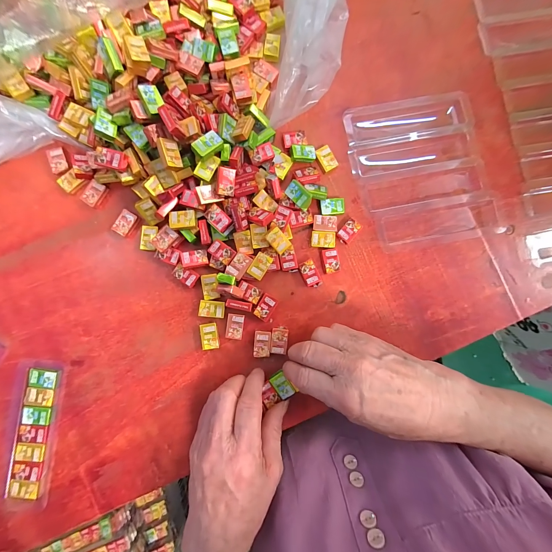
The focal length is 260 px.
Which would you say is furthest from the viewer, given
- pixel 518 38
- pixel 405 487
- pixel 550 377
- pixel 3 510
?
pixel 550 377

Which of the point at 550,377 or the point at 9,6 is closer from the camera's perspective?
the point at 9,6

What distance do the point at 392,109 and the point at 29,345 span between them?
45.6cm

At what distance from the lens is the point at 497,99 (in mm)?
285

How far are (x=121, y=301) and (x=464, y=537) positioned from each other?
0.337 metres

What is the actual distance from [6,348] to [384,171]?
1.421ft

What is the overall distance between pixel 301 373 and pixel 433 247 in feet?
0.650

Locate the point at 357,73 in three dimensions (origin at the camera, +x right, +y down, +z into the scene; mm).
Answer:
(91, -227, 288)

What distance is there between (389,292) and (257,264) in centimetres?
14.5

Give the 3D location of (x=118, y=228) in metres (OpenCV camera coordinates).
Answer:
(-0.161, -0.048, 0.262)

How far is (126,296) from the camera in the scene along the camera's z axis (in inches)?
10.52

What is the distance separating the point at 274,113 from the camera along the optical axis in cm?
26.7

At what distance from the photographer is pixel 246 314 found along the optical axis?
0.266 meters

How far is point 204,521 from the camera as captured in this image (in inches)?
7.86

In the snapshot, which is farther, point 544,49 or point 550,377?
point 550,377

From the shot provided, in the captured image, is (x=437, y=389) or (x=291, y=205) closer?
(x=437, y=389)

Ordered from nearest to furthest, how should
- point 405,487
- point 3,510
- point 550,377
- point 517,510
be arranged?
point 517,510, point 405,487, point 3,510, point 550,377

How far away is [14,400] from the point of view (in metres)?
0.251

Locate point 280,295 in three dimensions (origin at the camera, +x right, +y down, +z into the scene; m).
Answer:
(0.005, 0.020, 0.272)

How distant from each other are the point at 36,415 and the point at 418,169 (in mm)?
463

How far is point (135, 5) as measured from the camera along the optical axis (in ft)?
0.778

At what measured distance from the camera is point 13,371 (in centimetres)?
25.3

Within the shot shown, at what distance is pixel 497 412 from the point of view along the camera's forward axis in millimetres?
211
